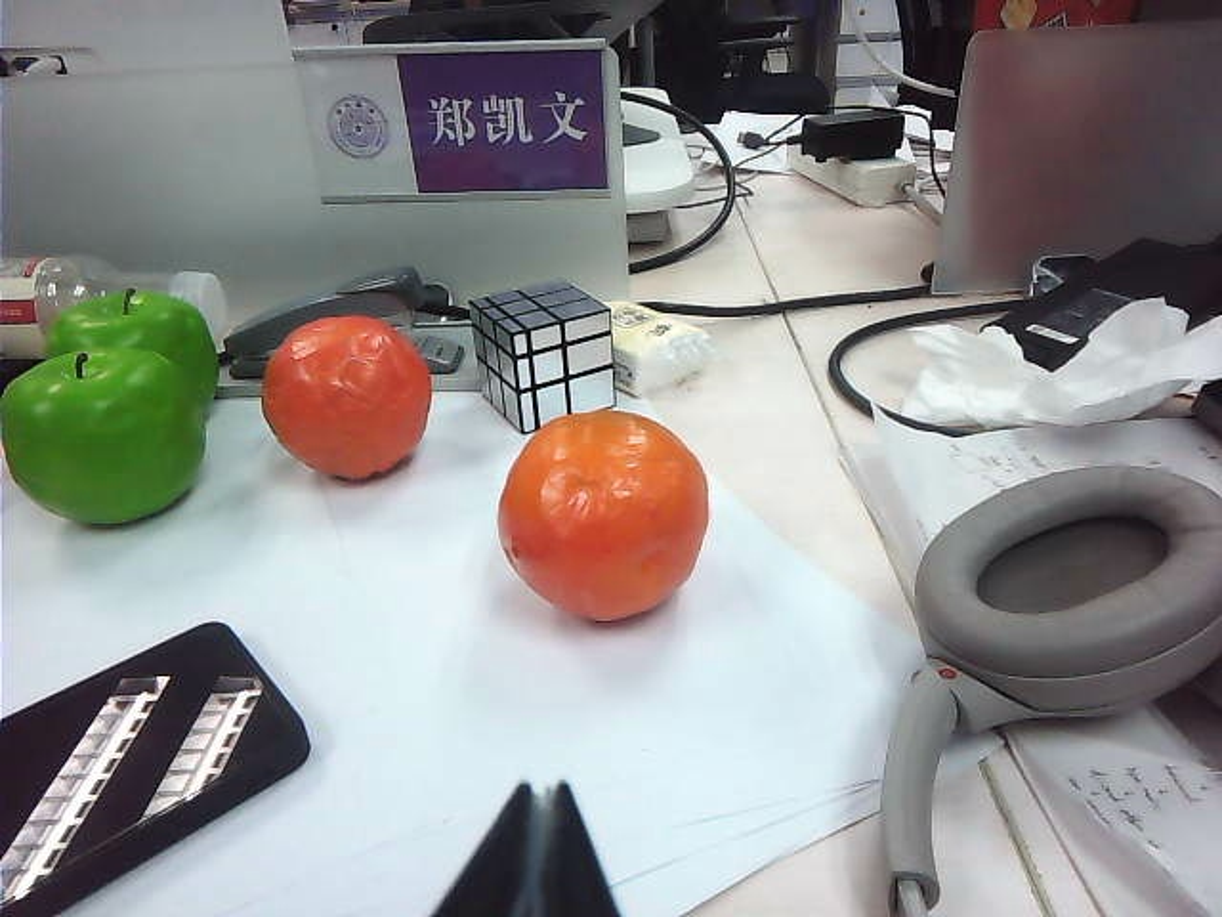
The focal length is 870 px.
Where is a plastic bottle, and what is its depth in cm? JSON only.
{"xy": [41, 287], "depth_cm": 53.0}
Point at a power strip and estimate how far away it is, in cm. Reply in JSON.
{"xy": [871, 182], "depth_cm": 78.0}
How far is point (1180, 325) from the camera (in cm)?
40.3
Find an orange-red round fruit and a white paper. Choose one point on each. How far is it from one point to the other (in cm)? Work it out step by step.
Orange-red round fruit: pixel (604, 497), depth ≈ 28.8 cm
White paper: pixel (443, 688), depth ≈ 30.3 cm
Difference across the image ≈ 8.7 cm
Depth difference = 30.3 - 28.8 = 1.5 cm
Total distance = √(difference across the image² + depth difference²) = √(8.7² + 1.5²) = 8.8 cm
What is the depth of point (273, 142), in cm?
53.6
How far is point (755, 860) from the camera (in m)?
0.243
